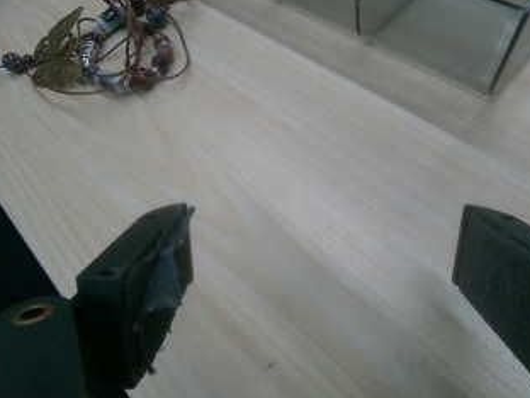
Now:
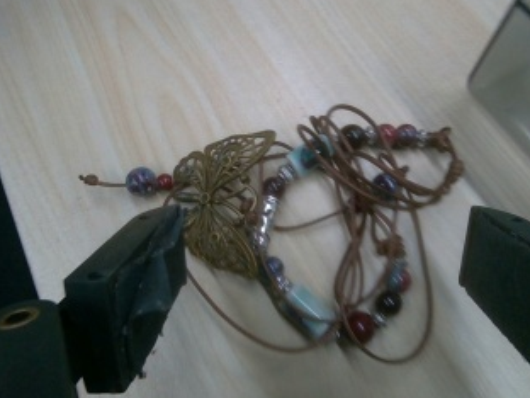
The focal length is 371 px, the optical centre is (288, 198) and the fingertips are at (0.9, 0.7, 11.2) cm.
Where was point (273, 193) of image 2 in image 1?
[90, 39]
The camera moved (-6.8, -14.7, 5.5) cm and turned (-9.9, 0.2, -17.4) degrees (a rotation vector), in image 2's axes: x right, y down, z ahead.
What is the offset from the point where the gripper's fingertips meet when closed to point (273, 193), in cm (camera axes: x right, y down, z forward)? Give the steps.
Same point in image 1: (90, 39)
Lens distortion: small
Without the rotation = (90, 39) rotated by (9.9, -0.2, 17.4) degrees = (139, -104)
Shift in y = -104 - 193 = -297 px
Pixels from centre = -104 - 198 = -302 px
Depth = (focal length × move down - pixels from centre × move ahead) / shift = (371 × (-14.7) - (-302) × 5.5) / (-297) = (-5453.7 - (-1661)) / (-297) = -3792.7 / (-297) = 12.8 cm
Right of the camera = (x - centre x) × depth / focal length = (273 - 288) × 12.8 / 371 = -0.5 cm
Down from the camera = (y - centre y) × depth / focal length = (193 - 198) × 12.8 / 371 = -0.2 cm
From the fingertips = (right, down, depth) - fingertips = (-0.5, -0.2, 12.8) - (0.9, 0.7, 11.2) = (-1.4, -0.9, 1.6) cm
If I closed now, would that point be between the fingertips? no
